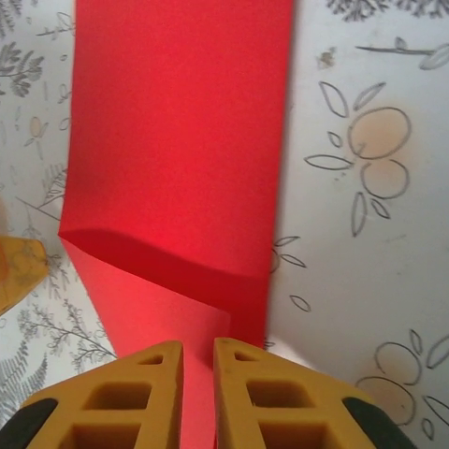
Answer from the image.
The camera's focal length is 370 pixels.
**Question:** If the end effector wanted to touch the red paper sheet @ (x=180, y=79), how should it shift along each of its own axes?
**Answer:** 0.6 cm left, 6.1 cm up, 5.4 cm forward

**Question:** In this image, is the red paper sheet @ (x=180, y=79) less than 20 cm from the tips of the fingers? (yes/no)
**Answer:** yes

